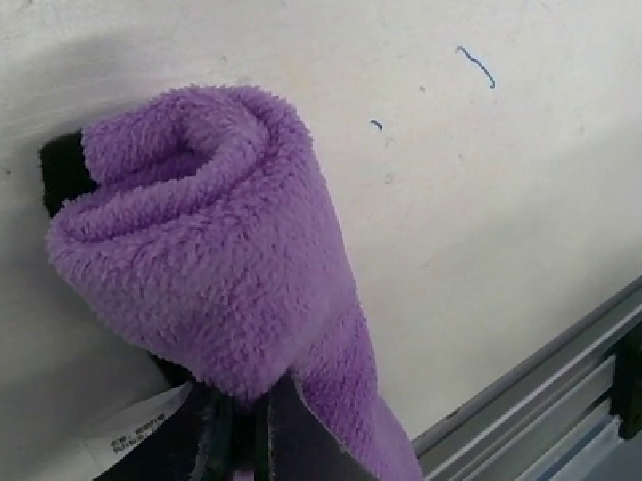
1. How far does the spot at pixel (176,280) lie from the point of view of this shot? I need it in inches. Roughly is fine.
4 in from the camera.
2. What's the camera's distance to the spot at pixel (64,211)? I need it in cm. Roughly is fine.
Depth: 10 cm.
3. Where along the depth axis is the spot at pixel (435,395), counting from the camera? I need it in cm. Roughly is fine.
24 cm or so.
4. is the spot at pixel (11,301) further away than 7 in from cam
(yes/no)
no
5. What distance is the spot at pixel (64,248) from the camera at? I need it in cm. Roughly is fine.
Somewhere near 10 cm.
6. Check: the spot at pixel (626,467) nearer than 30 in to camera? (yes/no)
yes
